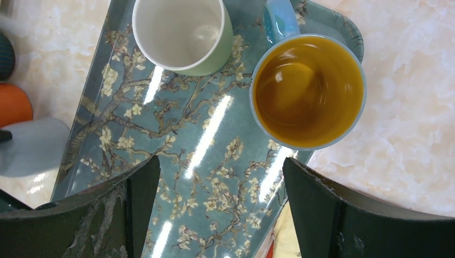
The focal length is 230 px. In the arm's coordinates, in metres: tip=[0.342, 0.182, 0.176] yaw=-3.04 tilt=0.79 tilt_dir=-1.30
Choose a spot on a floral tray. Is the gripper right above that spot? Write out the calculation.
Floral tray: at (154, 112)
Spot straight below the gripper: (243, 136)
Error right in the picture: about -0.122 m
Error up in the picture: about 0.029 m
Picture right, in the arm's axes = (cos(yaw), sin(yaw)) = (cos(-3.04), sin(-3.04)) = (-0.995, -0.101)
Picture up, in the arm's axes = (-sin(yaw), cos(yaw)) = (0.101, -0.995)
Move = error right * picture right + error up * picture up = -0.122 * (-0.995, -0.101) + 0.029 * (0.101, -0.995) = (0.124, -0.017) m
Goal = tip + move = (0.342, 0.182) + (0.124, -0.017) = (0.466, 0.165) m
Distance to move = sqrt(0.124^2 + (-0.017)^2) = 0.125 m
Lined up (within 0.02 m)? 0.125 >= 0.02, so no
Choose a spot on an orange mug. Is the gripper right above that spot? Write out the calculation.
Orange mug: at (16, 111)
Spot straight below the gripper: (243, 136)
Error right in the picture: about -0.332 m
Error up in the picture: about 0.029 m
Picture right, in the arm's axes = (cos(yaw), sin(yaw)) = (cos(-3.04), sin(-3.04)) = (-0.995, -0.101)
Picture up, in the arm's axes = (-sin(yaw), cos(yaw)) = (0.101, -0.995)
Move = error right * picture right + error up * picture up = -0.332 * (-0.995, -0.101) + 0.029 * (0.101, -0.995) = (0.333, 0.005) m
Goal = tip + move = (0.342, 0.182) + (0.333, 0.005) = (0.675, 0.187) m
Distance to move = sqrt(0.333^2 + 0.005^2) = 0.333 m
Lined up (within 0.02 m)? 0.333 >= 0.02, so no
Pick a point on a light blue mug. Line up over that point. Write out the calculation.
Light blue mug: at (307, 114)
Spot straight below the gripper: (243, 136)
Error right in the picture: about 0.076 m
Error up in the picture: about 0.029 m
Picture right, in the arm's axes = (cos(yaw), sin(yaw)) = (cos(-3.04), sin(-3.04)) = (-0.995, -0.101)
Picture up, in the arm's axes = (-sin(yaw), cos(yaw)) = (0.101, -0.995)
Move = error right * picture right + error up * picture up = 0.076 * (-0.995, -0.101) + 0.029 * (0.101, -0.995) = (-0.073, -0.037) m
Goal = tip + move = (0.342, 0.182) + (-0.073, -0.037) = (0.269, 0.145) m
Distance to move = sqrt((-0.073)^2 + (-0.037)^2) = 0.082 m
Already lined up (within 0.02 m)? 0.082 >= 0.02, so no
